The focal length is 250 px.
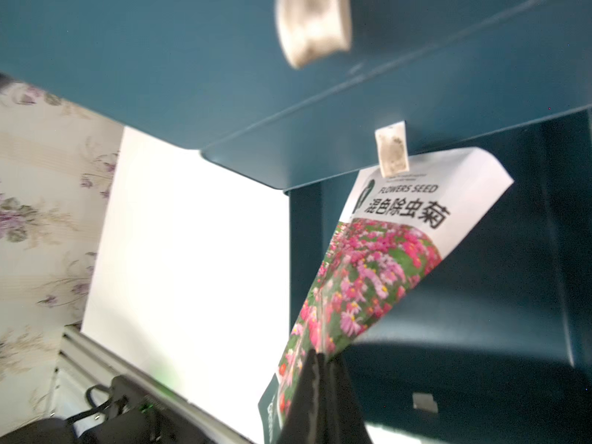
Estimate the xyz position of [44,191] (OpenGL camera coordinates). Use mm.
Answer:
(-441, 51, -477)

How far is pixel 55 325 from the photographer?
1.636 feet

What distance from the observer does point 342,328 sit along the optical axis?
3.53 inches

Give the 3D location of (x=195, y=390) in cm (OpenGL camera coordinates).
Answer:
(-12.0, -19.2, -31.4)

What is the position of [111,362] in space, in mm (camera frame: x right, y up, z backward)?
(-283, -203, -411)

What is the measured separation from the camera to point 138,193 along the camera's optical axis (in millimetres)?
452

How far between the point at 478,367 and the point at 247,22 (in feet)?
0.763

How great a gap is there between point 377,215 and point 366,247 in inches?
0.57

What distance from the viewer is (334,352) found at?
0.280 feet

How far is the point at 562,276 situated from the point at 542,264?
0.012 metres

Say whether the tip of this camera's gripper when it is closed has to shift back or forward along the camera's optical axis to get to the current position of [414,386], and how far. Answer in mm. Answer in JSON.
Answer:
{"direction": "forward", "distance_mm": 94}

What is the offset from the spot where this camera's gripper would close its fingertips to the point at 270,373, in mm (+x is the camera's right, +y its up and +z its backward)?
(-34, -97, -167)

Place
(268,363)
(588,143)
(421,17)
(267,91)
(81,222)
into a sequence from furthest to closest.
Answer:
(81,222) → (268,363) → (588,143) → (267,91) → (421,17)

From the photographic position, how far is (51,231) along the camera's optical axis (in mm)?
486

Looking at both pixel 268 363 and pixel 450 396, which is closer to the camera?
pixel 450 396

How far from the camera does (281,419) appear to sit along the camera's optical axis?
0.340 feet

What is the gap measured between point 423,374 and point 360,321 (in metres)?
0.149

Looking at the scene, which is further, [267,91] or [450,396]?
[450,396]

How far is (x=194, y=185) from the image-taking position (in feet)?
1.228

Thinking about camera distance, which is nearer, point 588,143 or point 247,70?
point 247,70

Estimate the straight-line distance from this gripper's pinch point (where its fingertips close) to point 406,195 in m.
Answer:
0.072

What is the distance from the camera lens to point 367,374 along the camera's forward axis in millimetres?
211

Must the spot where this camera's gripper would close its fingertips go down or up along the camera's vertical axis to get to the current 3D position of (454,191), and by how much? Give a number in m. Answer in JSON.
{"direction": "up", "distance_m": 0.061}

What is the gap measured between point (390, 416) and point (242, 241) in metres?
0.219

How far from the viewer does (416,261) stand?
0.287ft

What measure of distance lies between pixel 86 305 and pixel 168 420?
0.346 m

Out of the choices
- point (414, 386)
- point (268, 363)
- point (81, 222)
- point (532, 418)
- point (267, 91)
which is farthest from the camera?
point (81, 222)
